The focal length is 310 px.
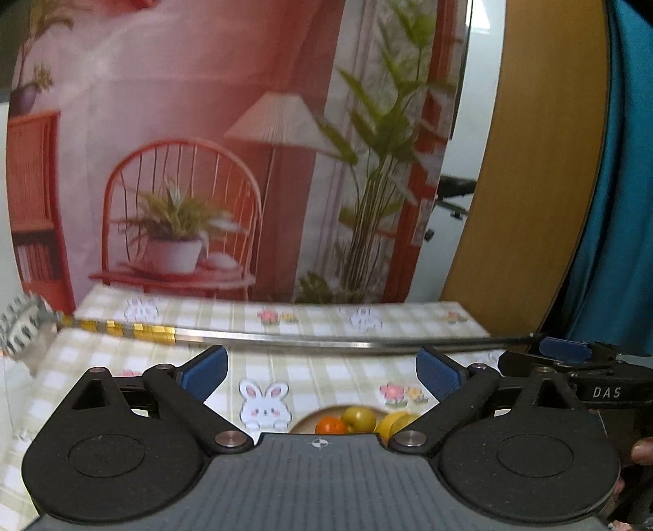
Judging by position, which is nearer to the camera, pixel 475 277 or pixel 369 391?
pixel 369 391

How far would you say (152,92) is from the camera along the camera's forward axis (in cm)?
52.2

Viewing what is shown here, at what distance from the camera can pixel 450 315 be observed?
0.73m

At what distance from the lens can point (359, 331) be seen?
0.62 m

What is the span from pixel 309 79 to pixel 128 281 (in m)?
0.69

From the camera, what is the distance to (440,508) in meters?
0.04

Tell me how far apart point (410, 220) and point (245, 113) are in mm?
558

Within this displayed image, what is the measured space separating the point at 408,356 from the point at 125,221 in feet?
2.36

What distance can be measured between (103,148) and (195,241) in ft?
1.13

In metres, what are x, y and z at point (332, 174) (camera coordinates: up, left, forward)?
(0.260, -0.035, 0.751)

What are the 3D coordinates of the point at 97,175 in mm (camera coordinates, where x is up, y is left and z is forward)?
(241, 531, 559)

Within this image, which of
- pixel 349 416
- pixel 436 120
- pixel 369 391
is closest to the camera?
pixel 349 416

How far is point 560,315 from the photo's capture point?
637mm

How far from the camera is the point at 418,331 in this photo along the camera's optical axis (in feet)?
2.12

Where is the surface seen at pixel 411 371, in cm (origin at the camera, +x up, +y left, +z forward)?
(-17.2, -16.9, 52.0)

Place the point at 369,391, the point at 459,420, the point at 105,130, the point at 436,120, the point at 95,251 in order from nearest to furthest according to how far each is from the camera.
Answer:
the point at 459,420, the point at 369,391, the point at 105,130, the point at 95,251, the point at 436,120

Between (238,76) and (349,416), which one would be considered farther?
(238,76)

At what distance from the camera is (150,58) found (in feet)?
1.57

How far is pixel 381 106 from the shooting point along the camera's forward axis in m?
0.70

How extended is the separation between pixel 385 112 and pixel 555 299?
67.3cm

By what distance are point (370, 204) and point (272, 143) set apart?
317mm

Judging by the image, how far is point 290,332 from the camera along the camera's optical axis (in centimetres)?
57.3

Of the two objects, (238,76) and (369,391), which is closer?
(369,391)
